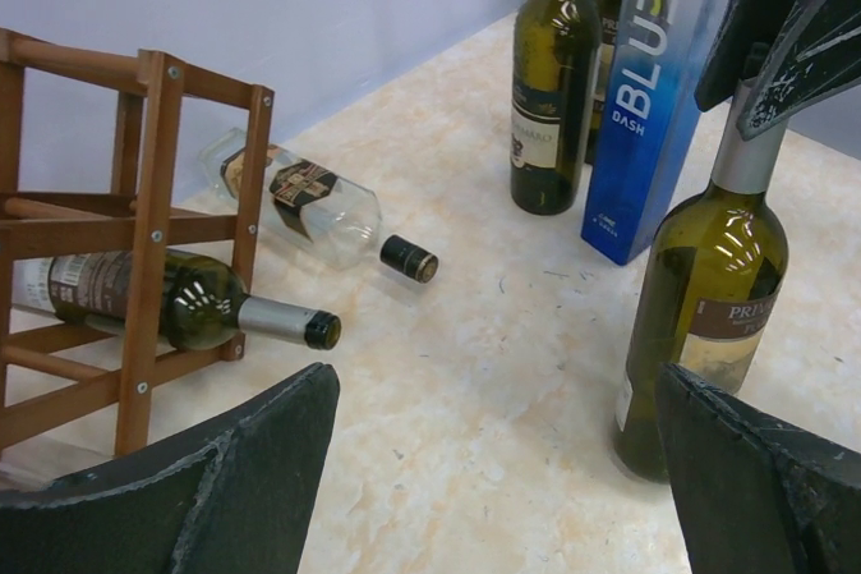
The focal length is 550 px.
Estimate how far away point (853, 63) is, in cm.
23.4
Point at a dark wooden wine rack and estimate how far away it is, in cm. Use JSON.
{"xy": [8, 224], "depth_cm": 27.6}
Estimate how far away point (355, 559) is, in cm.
38.8
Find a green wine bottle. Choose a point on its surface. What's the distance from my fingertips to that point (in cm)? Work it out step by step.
Where the fingertips would meet: pixel (493, 378), depth ≈ 14.9 cm
Green wine bottle: pixel (719, 255), depth ≈ 28.9 cm
Ahead = object depth − fingertip depth = 28.9 − 14.9 = 14.0 cm
Right of the fingertips ≈ 11.9 cm
Down from the fingertips ≈ -4.7 cm
Total distance = √(ahead² + right² + down²) = √(14.0² + 11.9² + (-4.7)²) = 19.0 cm
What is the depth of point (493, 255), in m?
0.555
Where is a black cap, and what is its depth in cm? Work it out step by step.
Position in the image: (403, 256)
Edges: (384, 246), (434, 272)
Apparent span = √((434 − 384)² + (272 − 246)²) = 56 px
Actual span ≈ 5.1 cm
Distance = focal length × actual span ÷ apparent span = 550 × 5.1 ÷ 56 = 50.1 cm
